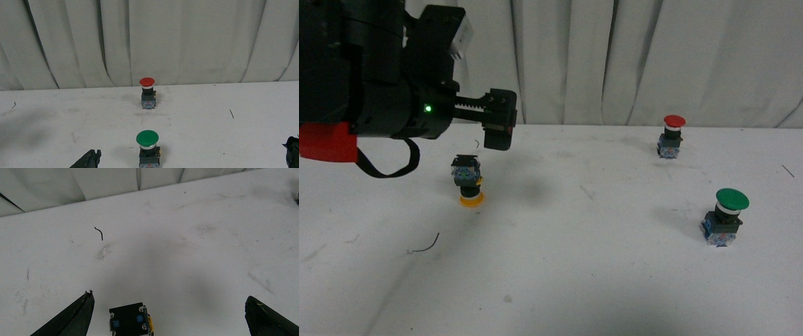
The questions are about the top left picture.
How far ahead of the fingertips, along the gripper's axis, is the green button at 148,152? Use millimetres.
Projected onto the approach axis, the distance from the fingertips to the green button at 148,152 comes to 220 millimetres.

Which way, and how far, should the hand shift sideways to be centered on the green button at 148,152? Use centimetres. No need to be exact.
Centering the tool tip on the green button at 148,152 calls for a sideways translation of 4 centimetres left.

